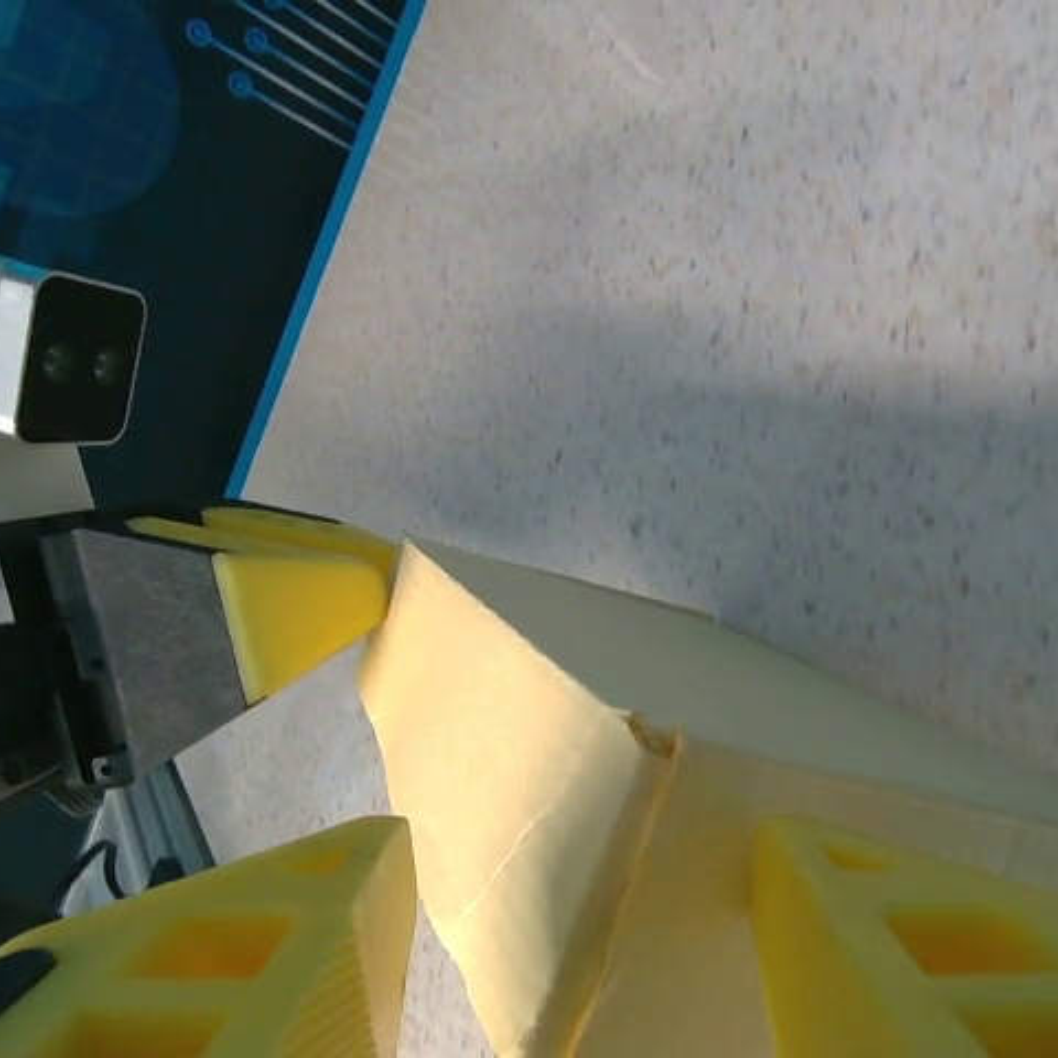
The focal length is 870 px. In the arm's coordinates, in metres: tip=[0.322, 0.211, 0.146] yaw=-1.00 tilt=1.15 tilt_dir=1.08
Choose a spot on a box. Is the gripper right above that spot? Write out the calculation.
Box: at (521, 750)
Going straight down, the gripper lands at: (597, 860)
Offset right in the image ~ -0.020 m
Offset up in the image ~ 0.017 m
Image right, in the arm's axes = (cos(yaw), sin(yaw)) = (cos(-1.00), sin(-1.00)) = (0.540, -0.841)
Image up, in the arm's axes = (-sin(yaw), cos(yaw)) = (0.841, 0.540)
Move = offset right * image right + offset up * image up = -0.020 * (0.540, -0.841) + 0.017 * (0.841, 0.540) = (0.003, 0.026) m
Goal = tip + move = (0.322, 0.211) + (0.003, 0.026) = (0.325, 0.237) m
Distance to move = sqrt(0.003**2 + 0.026**2) = 0.026 m
Lined up (within 0.02 m)? 0.026 >= 0.02, so no
